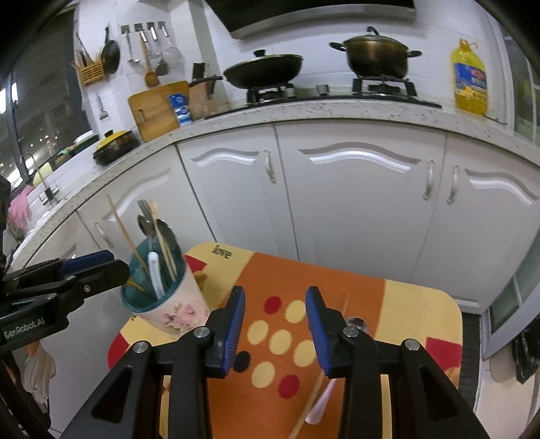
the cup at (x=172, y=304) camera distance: 238 mm
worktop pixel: (x=415, y=304)
